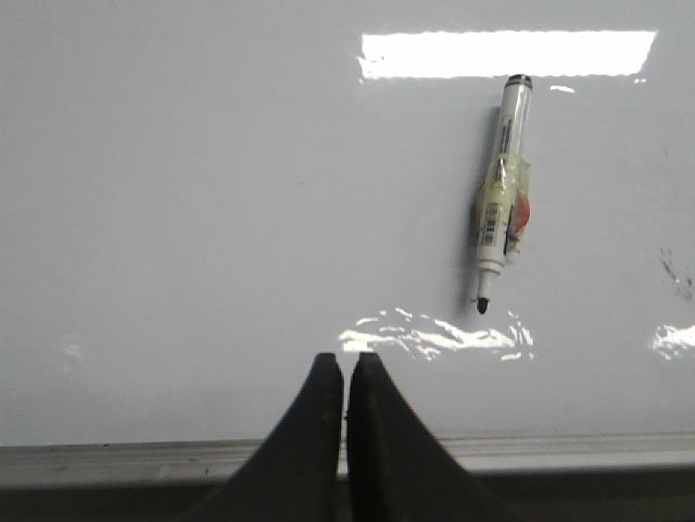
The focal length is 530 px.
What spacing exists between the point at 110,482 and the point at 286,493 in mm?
222

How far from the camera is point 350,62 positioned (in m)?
0.314

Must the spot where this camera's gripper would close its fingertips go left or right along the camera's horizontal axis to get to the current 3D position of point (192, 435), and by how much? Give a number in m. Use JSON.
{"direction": "left", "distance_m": 0.074}

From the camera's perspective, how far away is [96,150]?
28.9cm

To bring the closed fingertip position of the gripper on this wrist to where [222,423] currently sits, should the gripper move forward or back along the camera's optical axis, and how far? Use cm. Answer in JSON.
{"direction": "forward", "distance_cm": 14.4}

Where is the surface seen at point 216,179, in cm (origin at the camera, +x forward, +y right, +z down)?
(29.0, -7.1, -3.2)

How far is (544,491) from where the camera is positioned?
0.263 metres

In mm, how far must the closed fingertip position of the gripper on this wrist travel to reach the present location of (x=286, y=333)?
160

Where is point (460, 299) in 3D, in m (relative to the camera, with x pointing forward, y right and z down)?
(0.283, 0.060, 0.032)

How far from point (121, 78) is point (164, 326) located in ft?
0.463

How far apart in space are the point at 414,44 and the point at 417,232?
0.116m

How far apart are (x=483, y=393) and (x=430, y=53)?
0.637ft

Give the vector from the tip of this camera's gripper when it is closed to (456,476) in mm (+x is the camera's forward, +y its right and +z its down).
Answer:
(-45, 15, -2)

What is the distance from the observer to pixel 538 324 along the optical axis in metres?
0.283

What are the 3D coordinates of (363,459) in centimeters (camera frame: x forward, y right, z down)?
(8.5, 0.2, 3.5)

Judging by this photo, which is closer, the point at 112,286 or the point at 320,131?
the point at 112,286

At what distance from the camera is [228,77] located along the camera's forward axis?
1.004 feet

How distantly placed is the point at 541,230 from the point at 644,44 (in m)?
0.140

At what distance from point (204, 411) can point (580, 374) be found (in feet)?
0.625

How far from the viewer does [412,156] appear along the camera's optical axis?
0.301 metres

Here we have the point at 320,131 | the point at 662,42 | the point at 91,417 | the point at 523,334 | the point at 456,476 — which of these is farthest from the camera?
the point at 662,42

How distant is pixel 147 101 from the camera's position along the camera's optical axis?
299mm

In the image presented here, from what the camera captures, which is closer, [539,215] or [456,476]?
[456,476]

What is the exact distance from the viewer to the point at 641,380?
280 millimetres

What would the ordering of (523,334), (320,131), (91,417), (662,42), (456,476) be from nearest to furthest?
1. (456,476)
2. (91,417)
3. (523,334)
4. (320,131)
5. (662,42)

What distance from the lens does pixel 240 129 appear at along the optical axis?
29.8 cm

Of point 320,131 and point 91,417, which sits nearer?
point 91,417
